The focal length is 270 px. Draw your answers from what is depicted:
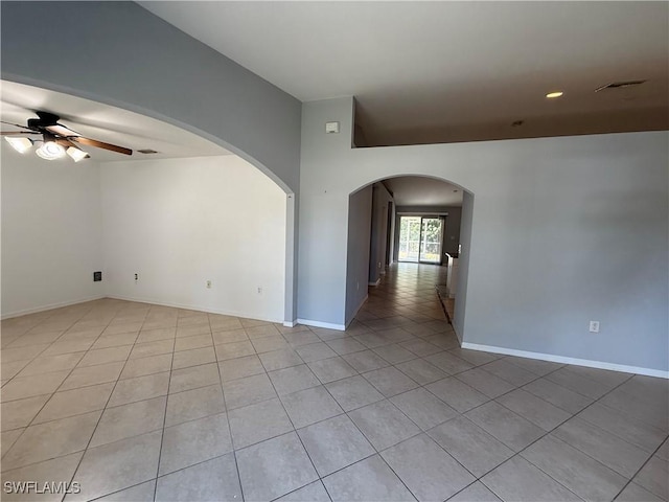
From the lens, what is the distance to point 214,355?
3082mm

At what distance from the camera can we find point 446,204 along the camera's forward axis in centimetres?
1138

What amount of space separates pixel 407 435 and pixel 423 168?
2.76m

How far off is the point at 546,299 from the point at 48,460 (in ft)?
14.7

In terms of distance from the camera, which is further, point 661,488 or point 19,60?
point 661,488

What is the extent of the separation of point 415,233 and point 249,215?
9.26m

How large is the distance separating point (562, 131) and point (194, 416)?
612 centimetres

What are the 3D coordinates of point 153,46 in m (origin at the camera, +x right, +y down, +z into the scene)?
(-1.27, -1.44, 1.92)

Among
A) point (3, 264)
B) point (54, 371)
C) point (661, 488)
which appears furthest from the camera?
point (3, 264)

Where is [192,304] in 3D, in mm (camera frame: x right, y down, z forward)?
(-2420, 920, 4660)

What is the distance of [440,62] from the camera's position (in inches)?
102

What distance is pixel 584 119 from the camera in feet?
12.7

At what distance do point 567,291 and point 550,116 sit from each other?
8.28ft

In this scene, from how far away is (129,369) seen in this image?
8.95 ft

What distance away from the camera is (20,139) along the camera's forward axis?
9.10ft

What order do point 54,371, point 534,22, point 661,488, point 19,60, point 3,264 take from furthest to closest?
point 3,264 > point 54,371 > point 534,22 > point 661,488 > point 19,60

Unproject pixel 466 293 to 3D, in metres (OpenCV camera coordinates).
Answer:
(1.65, 0.53, 3.41)

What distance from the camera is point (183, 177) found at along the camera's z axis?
4.54 m

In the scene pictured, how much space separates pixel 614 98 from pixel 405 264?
28.1 feet

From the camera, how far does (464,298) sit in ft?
11.5

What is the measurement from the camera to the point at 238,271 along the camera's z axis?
431cm

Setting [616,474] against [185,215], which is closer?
[616,474]

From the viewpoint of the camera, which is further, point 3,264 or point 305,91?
point 3,264
